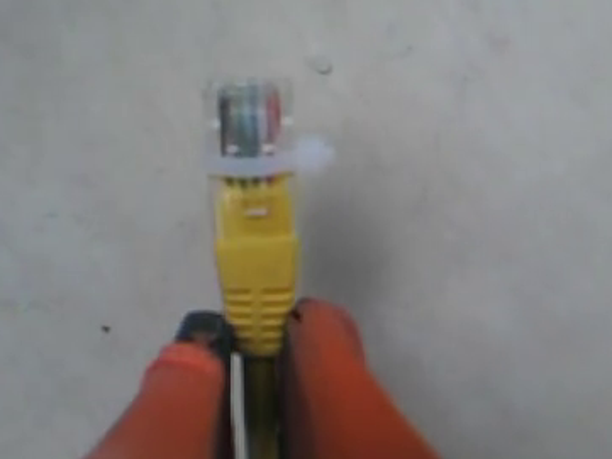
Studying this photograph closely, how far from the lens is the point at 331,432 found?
0.087 metres

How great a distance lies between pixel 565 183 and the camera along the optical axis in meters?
0.153

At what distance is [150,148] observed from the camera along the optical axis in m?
0.146

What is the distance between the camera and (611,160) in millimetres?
152

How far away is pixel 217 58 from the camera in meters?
0.141

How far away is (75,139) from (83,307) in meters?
0.032

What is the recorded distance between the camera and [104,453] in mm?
81

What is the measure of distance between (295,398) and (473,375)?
74 millimetres

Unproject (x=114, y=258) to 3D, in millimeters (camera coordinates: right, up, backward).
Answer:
(-35, -5, -152)

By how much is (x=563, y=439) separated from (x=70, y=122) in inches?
4.41

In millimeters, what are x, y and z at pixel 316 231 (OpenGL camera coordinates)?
(2, 0, -153)

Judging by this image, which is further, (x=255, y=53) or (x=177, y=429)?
(x=255, y=53)

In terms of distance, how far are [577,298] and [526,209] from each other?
2.1cm

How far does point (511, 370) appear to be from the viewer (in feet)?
0.542

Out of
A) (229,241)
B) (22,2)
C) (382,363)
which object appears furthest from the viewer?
(382,363)

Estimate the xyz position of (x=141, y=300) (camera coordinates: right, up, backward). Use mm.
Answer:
(-30, -13, -155)

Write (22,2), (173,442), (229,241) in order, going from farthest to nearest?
(22,2)
(229,241)
(173,442)

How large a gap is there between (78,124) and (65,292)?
0.032 meters

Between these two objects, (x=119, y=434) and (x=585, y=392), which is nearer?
(x=119, y=434)

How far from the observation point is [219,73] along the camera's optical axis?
0.142m

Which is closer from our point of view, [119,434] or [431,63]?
[119,434]

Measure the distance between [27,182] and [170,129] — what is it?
0.027 m

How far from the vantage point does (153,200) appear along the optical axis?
0.149 meters
